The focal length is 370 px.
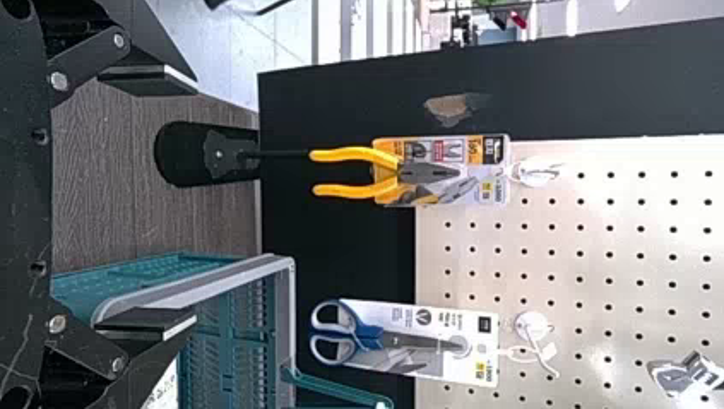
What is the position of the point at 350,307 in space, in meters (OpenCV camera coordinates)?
(-0.013, 0.117, 0.422)

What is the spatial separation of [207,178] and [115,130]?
129mm

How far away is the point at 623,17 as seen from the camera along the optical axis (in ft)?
8.074

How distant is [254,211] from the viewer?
59.2cm

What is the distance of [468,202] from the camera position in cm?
37.5

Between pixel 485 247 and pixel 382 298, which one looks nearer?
pixel 485 247

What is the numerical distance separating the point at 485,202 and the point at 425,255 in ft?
0.395

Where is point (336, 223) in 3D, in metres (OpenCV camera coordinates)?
(-0.038, 0.028, 0.559)

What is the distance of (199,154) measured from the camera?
467 mm

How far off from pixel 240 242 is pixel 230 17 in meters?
1.207

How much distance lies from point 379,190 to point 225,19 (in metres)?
1.329

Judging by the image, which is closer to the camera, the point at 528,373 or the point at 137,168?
the point at 137,168

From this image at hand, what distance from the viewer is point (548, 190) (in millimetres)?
416

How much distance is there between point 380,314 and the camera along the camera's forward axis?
412mm

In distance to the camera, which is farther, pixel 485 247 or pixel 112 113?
pixel 485 247

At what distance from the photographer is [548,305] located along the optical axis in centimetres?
42.0

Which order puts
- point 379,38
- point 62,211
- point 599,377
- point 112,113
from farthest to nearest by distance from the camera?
1. point 379,38
2. point 599,377
3. point 112,113
4. point 62,211

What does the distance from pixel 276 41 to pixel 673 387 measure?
1.773 meters

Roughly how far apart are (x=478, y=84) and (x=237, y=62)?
1.230 metres

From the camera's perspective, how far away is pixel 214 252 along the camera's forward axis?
50.2 cm

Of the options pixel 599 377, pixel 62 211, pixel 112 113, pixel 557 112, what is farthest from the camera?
pixel 557 112

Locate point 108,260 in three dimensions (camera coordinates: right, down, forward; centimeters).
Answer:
(-24.8, 5.5, 36.1)

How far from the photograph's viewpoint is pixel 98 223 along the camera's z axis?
0.351 metres
